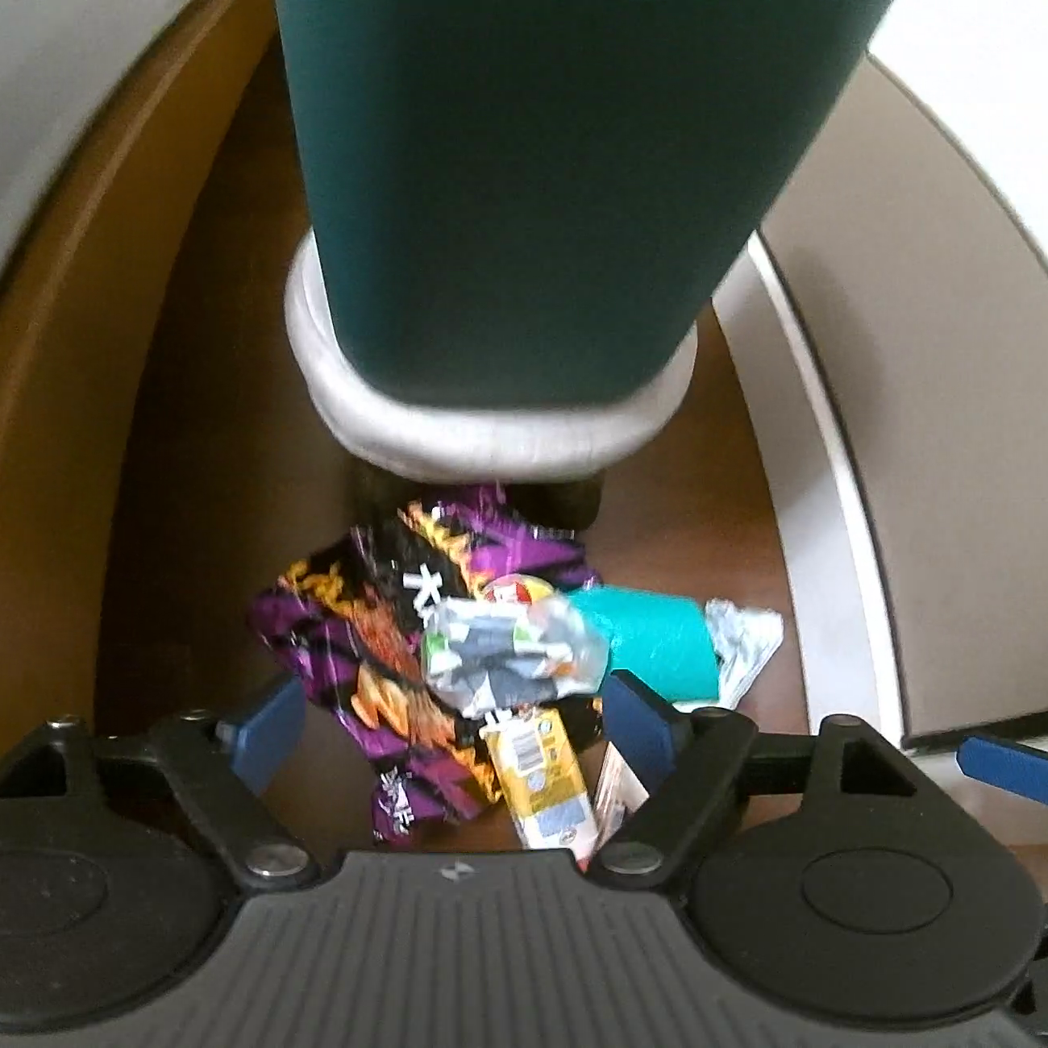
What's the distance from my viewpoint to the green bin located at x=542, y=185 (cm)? 17.7 centimetres.
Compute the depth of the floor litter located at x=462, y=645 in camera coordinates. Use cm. 35.4 centimetres.
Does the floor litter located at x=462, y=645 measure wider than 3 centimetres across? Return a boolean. True
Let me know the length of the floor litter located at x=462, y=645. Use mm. 112 millimetres.
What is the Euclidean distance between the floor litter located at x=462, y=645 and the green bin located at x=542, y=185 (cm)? 25.5 centimetres.
